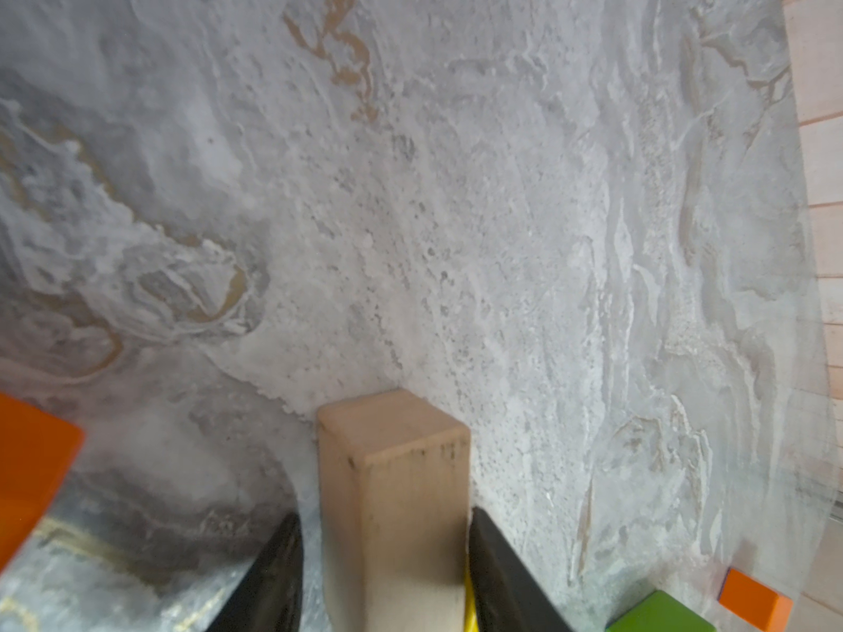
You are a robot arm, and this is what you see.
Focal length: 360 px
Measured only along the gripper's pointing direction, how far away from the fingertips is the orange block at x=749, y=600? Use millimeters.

91 mm

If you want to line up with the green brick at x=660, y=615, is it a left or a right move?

right

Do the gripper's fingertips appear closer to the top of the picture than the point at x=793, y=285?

no

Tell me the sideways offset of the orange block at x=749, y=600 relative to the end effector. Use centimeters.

right: 28.1 cm

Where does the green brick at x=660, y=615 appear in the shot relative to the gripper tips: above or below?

below

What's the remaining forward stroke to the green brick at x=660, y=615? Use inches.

1.9 in

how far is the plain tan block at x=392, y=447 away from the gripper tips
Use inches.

1.3 in

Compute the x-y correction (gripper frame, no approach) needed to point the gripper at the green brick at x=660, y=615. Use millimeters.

right: 160 mm / down: 145 mm

